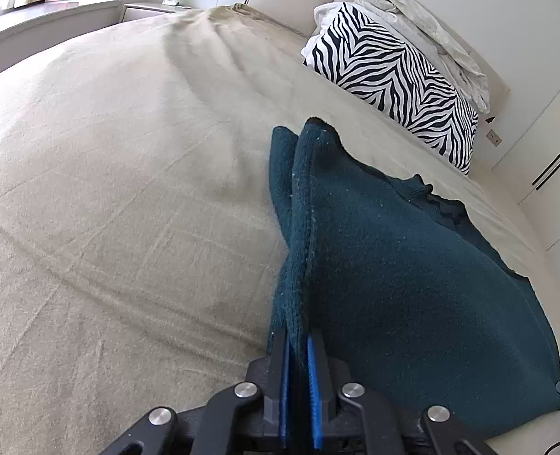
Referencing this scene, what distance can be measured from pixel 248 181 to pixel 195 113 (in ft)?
0.287

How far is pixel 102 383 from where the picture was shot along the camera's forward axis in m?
0.071

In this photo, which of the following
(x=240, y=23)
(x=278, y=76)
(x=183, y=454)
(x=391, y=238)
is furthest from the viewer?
(x=240, y=23)

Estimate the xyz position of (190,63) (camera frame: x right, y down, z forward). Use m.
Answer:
(-0.112, -0.209, 0.297)

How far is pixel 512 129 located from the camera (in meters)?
1.608

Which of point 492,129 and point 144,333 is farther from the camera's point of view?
point 492,129

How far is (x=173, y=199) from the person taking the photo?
141mm

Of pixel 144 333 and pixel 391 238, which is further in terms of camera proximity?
pixel 391 238

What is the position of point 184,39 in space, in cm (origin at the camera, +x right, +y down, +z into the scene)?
(-16.1, -32.0, 37.3)

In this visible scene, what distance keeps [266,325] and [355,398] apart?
0.188 ft

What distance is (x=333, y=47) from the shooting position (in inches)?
23.75

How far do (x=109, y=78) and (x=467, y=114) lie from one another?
92.0cm

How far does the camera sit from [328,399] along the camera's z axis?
69mm

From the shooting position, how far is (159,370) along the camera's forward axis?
8.5cm

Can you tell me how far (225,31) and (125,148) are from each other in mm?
582

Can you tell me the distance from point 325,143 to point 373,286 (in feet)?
0.401

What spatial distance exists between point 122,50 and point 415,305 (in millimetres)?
403

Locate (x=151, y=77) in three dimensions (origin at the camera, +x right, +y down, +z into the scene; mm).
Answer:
(-126, -151, 228)

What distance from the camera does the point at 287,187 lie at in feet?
0.596

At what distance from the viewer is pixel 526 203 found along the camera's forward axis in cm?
151.5

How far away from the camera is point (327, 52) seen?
609mm

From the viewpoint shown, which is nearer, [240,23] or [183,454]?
[183,454]

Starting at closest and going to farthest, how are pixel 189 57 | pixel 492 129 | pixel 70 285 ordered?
pixel 70 285 → pixel 189 57 → pixel 492 129
